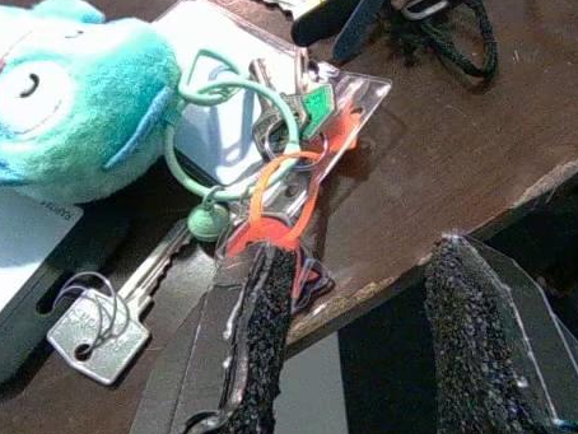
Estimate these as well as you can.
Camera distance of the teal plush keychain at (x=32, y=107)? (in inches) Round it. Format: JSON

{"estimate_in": 6}

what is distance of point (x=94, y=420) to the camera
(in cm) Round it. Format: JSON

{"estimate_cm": 15}

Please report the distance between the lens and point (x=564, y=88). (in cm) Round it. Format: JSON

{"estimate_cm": 17}

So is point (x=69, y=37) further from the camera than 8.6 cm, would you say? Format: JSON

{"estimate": true}

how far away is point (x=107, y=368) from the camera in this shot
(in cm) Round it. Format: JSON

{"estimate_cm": 15}

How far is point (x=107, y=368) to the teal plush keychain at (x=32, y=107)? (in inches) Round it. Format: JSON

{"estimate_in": 3}

